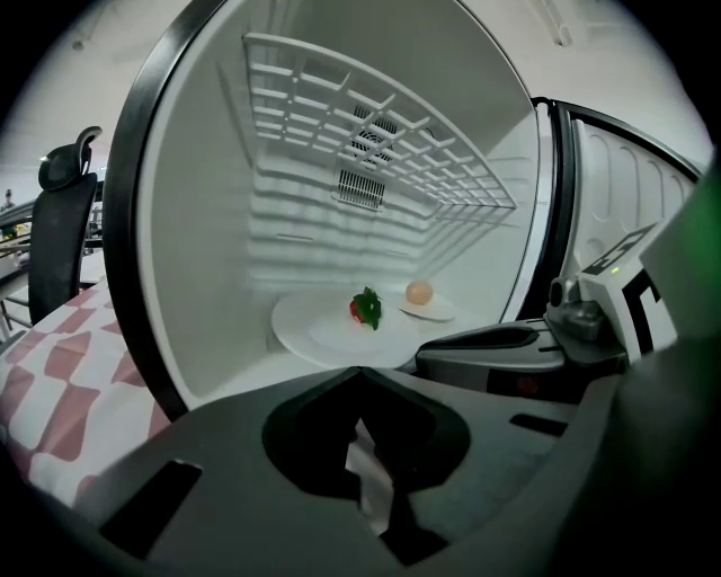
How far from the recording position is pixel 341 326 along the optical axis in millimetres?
163

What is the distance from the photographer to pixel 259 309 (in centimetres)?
17.0

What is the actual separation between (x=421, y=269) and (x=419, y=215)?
0.388 ft

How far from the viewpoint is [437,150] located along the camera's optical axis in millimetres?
136

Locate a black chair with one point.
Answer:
(63,225)

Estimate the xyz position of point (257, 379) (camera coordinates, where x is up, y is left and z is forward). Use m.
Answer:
(-0.061, 0.067, 0.094)

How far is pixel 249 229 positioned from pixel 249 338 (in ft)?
0.545

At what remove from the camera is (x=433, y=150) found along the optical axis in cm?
13.9

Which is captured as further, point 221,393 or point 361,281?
point 361,281

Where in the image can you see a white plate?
(328,334)

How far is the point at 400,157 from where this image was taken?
17.4 cm

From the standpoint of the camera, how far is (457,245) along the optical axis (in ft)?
0.953

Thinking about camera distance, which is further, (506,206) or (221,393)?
(506,206)

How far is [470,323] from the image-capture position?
0.245 meters

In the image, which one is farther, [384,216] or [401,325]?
[384,216]

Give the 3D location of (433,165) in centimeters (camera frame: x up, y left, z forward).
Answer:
(14.7, -8.8, 16.9)

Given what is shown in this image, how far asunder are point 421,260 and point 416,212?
0.107 meters

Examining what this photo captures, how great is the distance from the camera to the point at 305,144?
171 mm

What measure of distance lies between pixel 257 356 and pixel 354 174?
0.938ft
